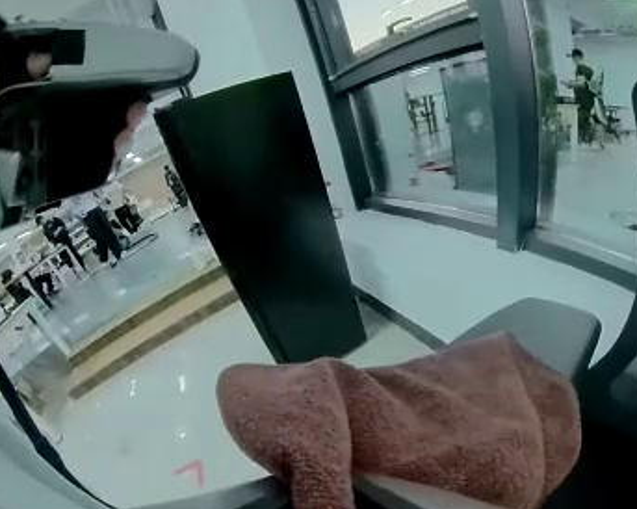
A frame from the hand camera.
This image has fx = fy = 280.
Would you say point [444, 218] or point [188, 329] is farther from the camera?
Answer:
point [188, 329]
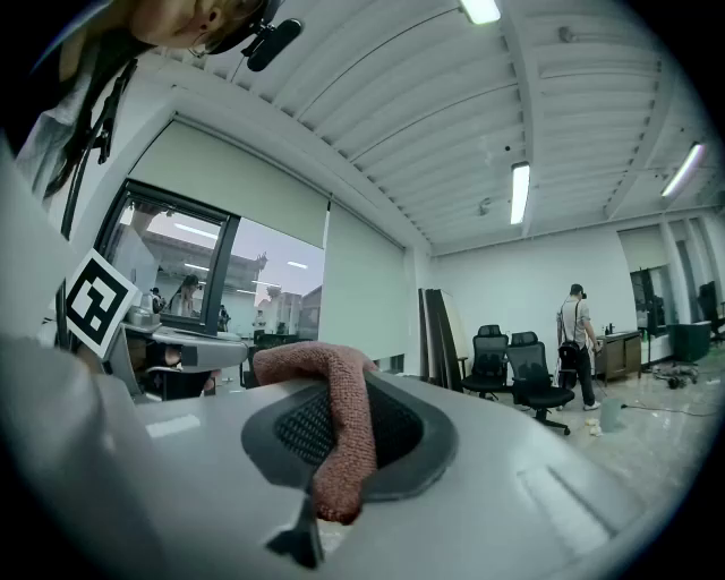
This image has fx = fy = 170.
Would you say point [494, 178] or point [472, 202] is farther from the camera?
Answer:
point [472, 202]
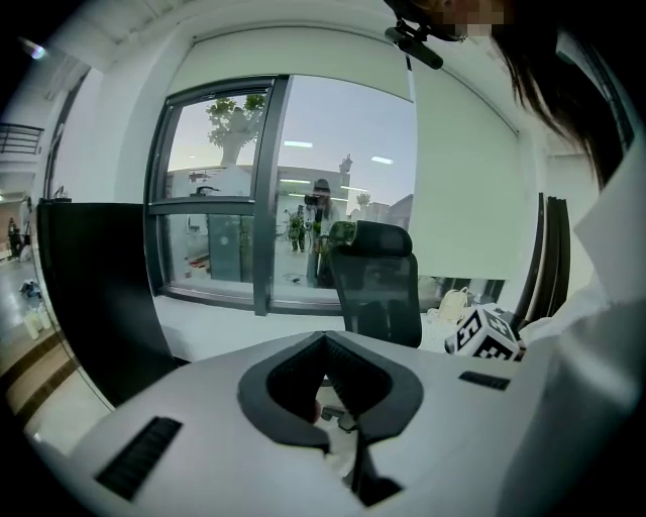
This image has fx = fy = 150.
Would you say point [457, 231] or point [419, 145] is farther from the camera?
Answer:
point [457, 231]
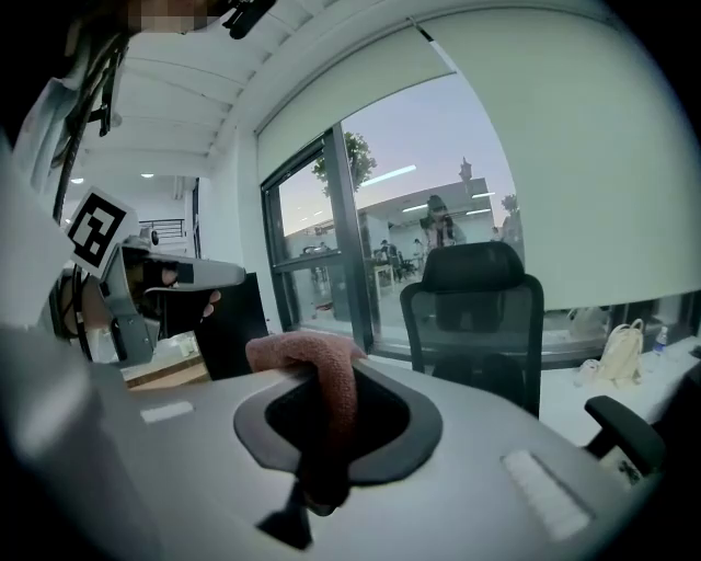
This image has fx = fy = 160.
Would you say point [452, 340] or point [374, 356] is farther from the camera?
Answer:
point [374, 356]
